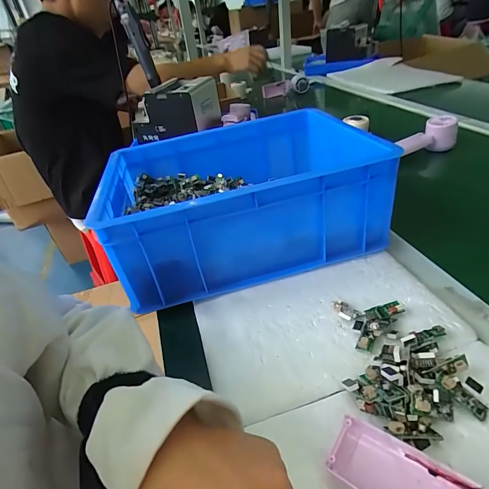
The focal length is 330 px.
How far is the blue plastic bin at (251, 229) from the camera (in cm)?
45.9
